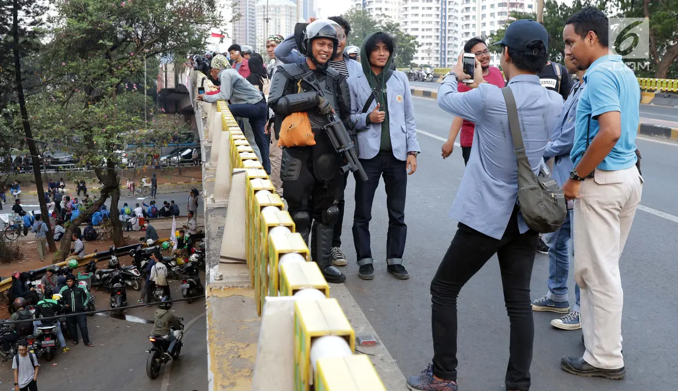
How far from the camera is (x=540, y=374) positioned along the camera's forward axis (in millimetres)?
3486

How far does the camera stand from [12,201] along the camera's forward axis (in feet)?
131

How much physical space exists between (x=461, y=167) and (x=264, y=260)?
305 inches

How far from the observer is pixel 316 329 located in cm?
166

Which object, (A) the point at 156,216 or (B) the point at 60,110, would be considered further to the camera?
(A) the point at 156,216

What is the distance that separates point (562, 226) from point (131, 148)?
21.9 metres

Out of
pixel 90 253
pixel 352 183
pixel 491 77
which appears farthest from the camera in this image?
pixel 90 253

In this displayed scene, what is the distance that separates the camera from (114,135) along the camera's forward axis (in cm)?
2264

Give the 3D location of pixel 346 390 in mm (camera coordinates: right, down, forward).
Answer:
(15, 421, 1381)

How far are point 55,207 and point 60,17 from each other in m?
12.8

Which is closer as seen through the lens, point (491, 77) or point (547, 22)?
point (491, 77)

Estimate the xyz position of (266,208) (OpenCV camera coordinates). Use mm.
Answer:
(-340, 63, 2982)

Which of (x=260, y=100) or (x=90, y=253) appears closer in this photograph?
(x=260, y=100)

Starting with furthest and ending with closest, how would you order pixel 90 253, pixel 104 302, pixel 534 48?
pixel 90 253
pixel 104 302
pixel 534 48

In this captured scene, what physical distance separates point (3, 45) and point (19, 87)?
9.26 feet

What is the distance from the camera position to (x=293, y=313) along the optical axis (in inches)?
75.2

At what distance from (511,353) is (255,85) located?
27.8ft

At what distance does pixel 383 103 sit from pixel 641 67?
3027cm

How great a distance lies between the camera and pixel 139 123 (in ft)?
77.7

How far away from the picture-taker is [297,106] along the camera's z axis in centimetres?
432

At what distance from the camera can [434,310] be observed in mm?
3225

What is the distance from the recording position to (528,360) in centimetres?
311

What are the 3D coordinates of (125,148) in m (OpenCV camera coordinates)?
(-8.05, -1.77, 24.05)
